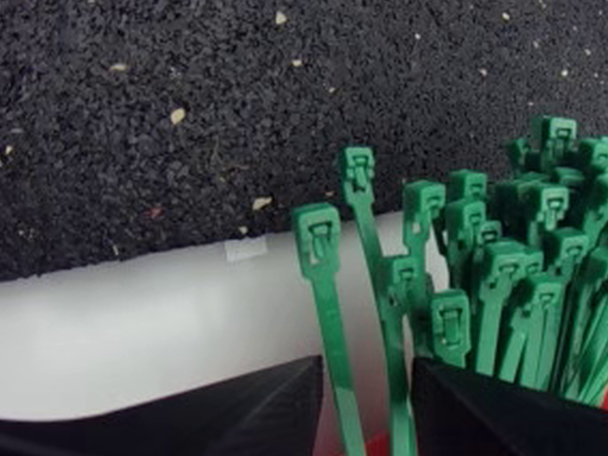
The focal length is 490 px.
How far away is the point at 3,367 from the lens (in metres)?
0.130

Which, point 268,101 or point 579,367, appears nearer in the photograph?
point 579,367

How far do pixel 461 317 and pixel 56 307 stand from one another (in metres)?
0.118

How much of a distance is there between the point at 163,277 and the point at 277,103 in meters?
0.066

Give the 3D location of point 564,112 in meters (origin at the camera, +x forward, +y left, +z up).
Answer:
(0.214, -0.128, 0.059)

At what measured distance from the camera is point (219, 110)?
0.144 m

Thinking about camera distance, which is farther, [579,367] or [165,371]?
[165,371]

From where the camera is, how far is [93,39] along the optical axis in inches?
4.94

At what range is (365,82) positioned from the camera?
0.540 ft

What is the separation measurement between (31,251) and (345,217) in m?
0.103

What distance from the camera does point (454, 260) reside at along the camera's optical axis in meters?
0.110

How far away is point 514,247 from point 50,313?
5.24 inches

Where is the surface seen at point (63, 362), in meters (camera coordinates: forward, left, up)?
(0.139, 0.079, -0.042)

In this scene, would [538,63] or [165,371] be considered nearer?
[165,371]

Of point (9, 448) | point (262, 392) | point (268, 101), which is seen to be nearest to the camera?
point (9, 448)

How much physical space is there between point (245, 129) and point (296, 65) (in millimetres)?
28

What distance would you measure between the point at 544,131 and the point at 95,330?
14.4 centimetres

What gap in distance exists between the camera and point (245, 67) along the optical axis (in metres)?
0.146

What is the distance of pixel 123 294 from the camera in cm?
14.7

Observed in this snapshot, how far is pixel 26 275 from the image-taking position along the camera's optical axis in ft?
0.408

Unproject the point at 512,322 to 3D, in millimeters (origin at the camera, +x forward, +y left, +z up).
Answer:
(104, -48, -22)

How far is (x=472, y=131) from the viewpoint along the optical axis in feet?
0.616

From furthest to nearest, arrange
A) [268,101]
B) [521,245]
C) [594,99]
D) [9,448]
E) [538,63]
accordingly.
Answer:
1. [594,99]
2. [538,63]
3. [268,101]
4. [521,245]
5. [9,448]
